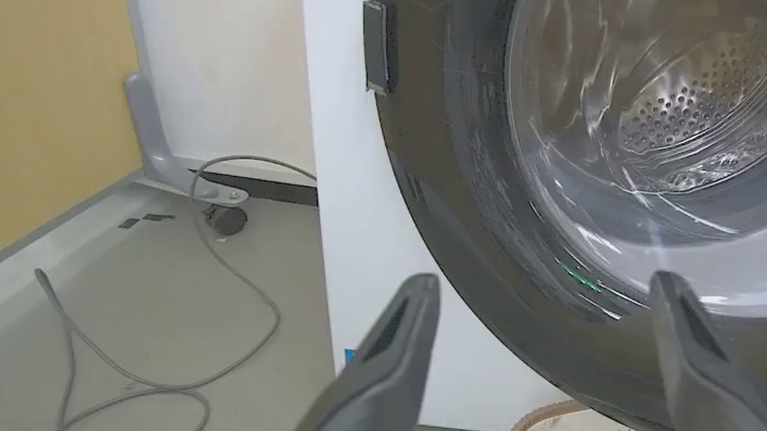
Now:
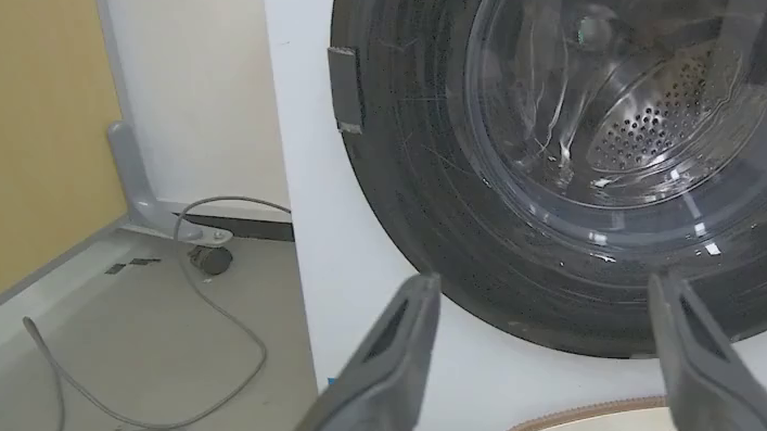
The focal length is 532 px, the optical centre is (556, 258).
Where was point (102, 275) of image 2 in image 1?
[115, 229]
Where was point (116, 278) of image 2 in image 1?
[129, 233]
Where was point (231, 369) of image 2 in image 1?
[244, 332]
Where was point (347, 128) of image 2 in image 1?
[377, 90]
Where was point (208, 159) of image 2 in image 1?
[226, 115]
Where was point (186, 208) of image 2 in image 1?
[202, 166]
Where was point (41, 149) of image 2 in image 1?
[57, 97]
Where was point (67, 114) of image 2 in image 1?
[84, 62]
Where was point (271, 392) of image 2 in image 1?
[284, 358]
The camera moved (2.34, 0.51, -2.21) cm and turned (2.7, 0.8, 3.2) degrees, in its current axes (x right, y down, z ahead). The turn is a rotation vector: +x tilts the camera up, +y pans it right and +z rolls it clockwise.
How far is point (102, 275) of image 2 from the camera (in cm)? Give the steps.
In image 1: (115, 229)
Lens distortion: too large to triangulate
Estimated depth ≈ 93.1 cm
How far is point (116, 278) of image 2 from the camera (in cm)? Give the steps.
In image 1: (129, 233)
Lens distortion: too large to triangulate
Estimated depth ≈ 93.0 cm
